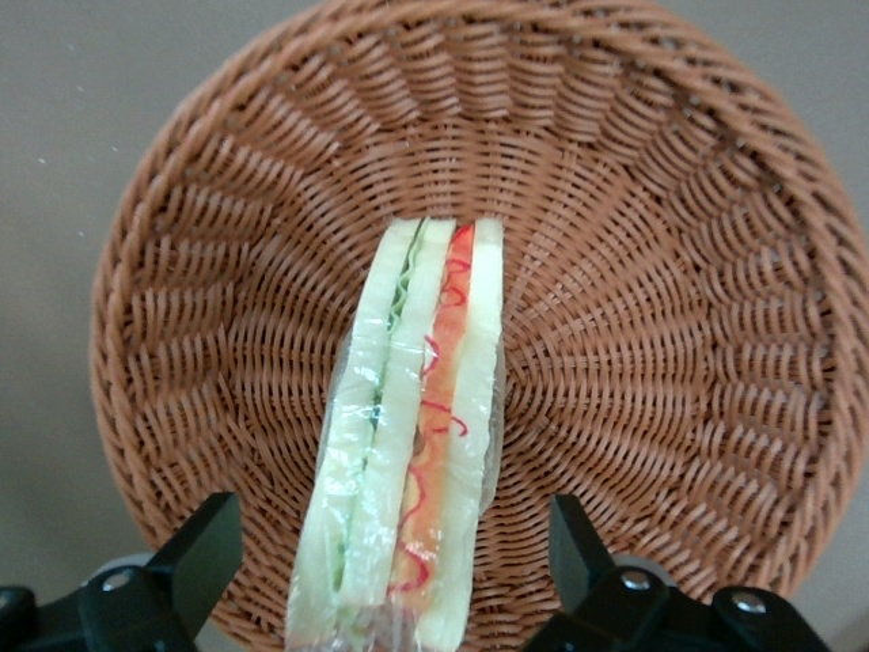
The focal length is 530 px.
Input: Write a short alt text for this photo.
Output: Plastic-wrapped sandwich in a wicker basket
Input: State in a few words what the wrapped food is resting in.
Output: a round woven basket
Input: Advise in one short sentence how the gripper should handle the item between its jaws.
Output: Grip it gently by the sides so the soft filling and bread aren't squashed.
Input: What's the distance between the gripper's fingertips and the sandwich at 408,447 in centimetres?
Output: ~2.0 cm
